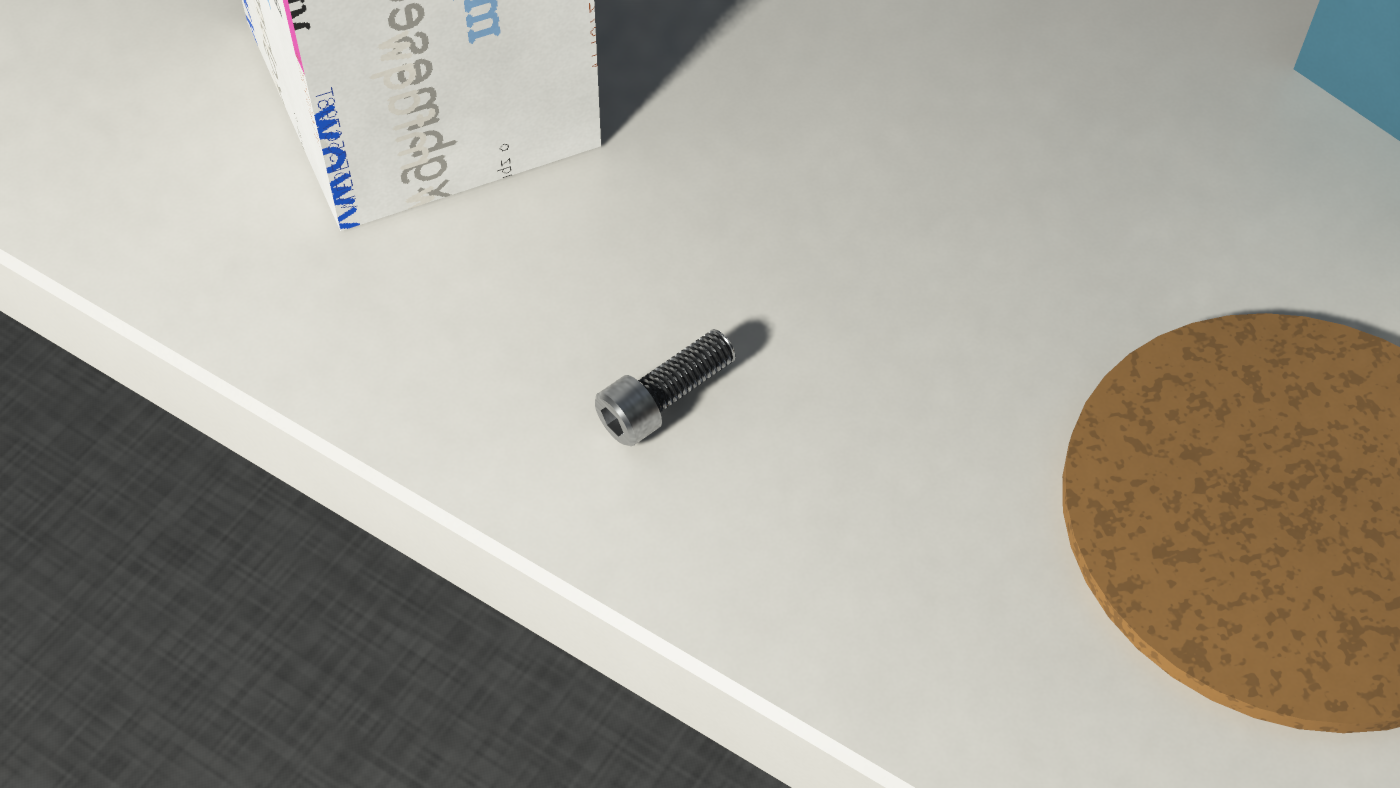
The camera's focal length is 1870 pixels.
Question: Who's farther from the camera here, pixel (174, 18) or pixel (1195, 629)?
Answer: pixel (174, 18)

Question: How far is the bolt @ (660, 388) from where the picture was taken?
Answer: 36.6 centimeters

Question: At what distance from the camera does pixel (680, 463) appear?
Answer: 36.7 centimeters

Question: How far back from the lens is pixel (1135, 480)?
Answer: 36.1 centimeters

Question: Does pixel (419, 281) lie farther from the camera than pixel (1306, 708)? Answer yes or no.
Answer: yes

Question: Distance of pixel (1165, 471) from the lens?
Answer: 36.2 centimeters

